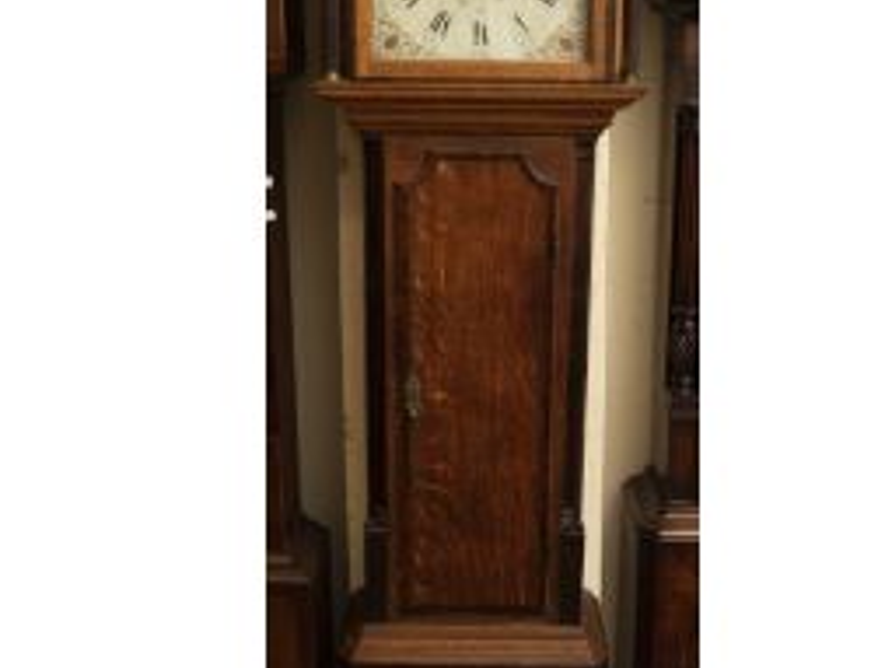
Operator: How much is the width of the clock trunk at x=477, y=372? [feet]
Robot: approximately 1.1 ft
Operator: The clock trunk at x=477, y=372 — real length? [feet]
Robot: approximately 2.6 ft
